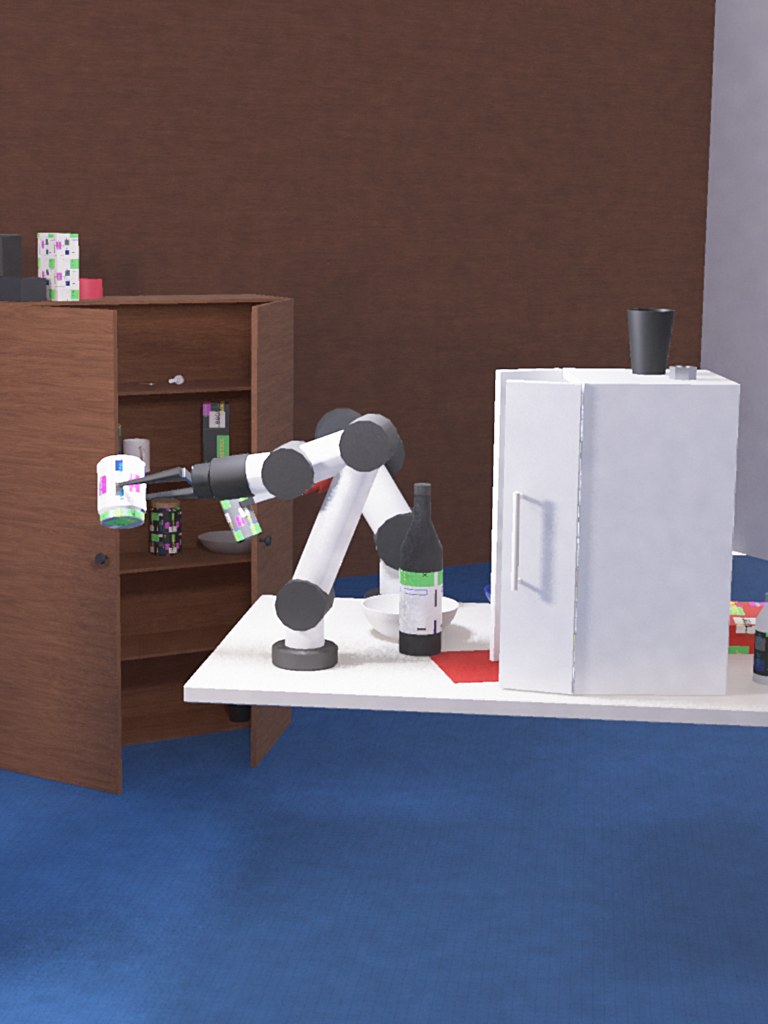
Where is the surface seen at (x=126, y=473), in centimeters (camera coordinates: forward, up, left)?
(315.4, 6.6, 44.2)

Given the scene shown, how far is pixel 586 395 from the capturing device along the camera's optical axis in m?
2.92

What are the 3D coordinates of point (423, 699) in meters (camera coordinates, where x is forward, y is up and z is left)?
(2.987, -0.305, -0.064)

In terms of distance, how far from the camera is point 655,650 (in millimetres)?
2993

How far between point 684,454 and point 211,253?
393.4 centimetres

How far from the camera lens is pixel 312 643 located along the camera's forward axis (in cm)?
314.7

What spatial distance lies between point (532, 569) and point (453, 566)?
4.37 metres

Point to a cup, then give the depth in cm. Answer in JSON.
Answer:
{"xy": [650, 340], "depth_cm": 305.3}

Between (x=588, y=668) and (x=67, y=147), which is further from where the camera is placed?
(x=67, y=147)

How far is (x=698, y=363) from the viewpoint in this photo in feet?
25.71

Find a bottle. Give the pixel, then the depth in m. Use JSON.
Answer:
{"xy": [421, 582], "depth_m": 3.216}

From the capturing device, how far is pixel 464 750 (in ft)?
16.00

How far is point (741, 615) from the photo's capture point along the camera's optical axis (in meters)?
3.36

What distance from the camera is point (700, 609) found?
9.790ft

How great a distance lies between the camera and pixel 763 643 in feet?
10.09

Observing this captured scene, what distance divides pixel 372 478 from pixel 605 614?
455mm

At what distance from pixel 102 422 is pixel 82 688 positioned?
0.66 m

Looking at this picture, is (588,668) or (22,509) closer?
(588,668)

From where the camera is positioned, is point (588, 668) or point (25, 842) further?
point (25, 842)
